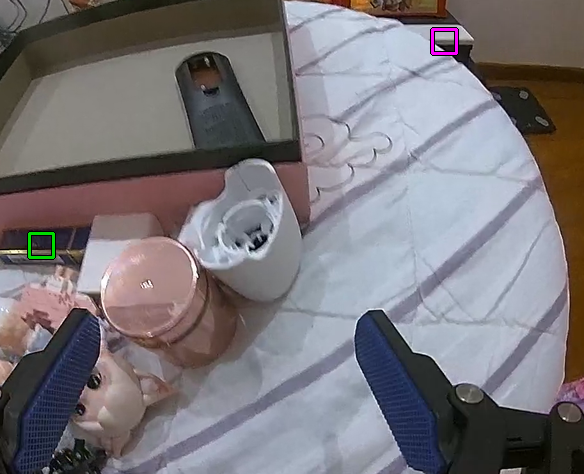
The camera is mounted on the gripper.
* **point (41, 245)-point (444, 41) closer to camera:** point (41, 245)
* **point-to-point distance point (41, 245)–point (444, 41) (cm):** 101.2
